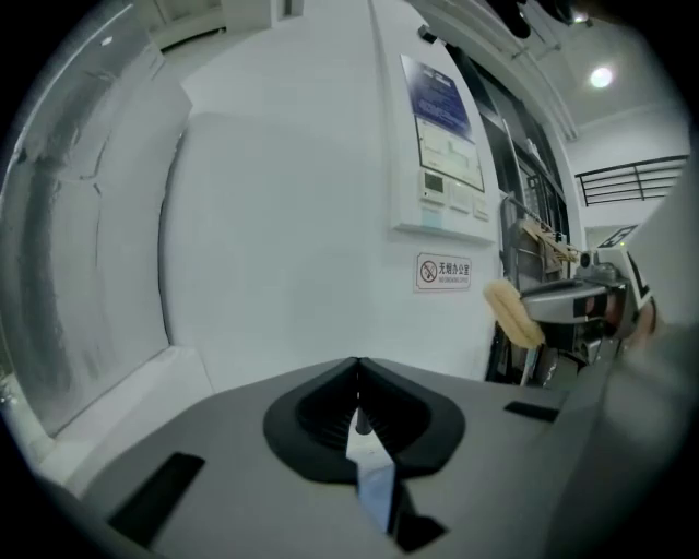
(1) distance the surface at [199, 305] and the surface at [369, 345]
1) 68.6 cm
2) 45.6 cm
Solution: 2
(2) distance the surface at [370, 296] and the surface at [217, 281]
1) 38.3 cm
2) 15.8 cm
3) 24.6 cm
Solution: 1
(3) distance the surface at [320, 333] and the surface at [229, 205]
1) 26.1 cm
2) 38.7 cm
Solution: 2
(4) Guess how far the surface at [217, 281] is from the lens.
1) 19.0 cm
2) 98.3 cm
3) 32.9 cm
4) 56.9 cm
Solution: 3
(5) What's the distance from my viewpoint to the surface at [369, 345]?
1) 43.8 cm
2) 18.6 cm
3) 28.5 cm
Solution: 1
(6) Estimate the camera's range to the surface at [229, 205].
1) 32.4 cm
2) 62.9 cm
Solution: 1
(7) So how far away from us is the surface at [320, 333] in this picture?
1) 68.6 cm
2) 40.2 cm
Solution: 2
